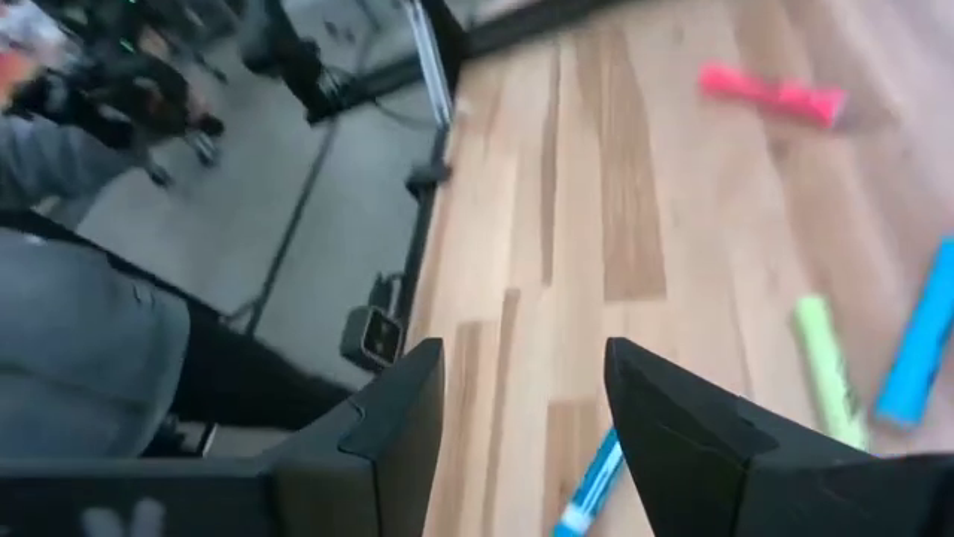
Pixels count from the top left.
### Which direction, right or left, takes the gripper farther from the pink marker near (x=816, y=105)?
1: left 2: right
1

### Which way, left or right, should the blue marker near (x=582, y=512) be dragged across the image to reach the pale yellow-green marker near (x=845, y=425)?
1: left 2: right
2

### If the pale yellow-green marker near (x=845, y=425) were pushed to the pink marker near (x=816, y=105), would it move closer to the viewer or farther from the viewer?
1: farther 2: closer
1

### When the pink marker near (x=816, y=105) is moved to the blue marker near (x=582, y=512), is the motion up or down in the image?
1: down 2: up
1

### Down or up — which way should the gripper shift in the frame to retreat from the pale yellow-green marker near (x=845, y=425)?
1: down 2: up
2

